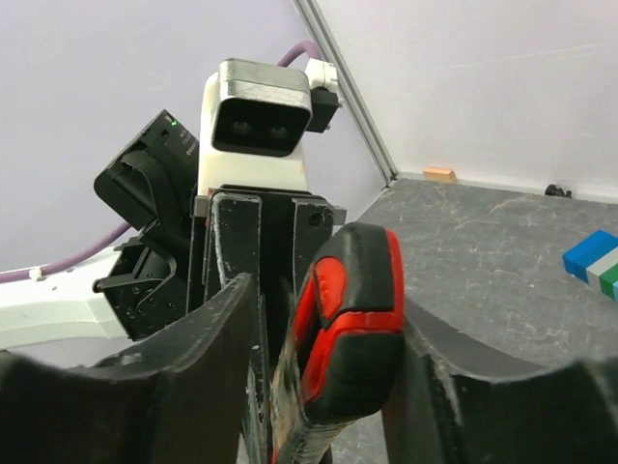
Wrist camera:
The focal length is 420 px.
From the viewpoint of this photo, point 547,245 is 62.4cm away.
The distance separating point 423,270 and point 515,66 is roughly 35.1cm.
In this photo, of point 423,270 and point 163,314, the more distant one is point 423,270.
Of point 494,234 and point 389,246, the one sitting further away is point 494,234.
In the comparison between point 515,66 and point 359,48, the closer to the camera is point 515,66.
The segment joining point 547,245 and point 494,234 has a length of 8.9cm.
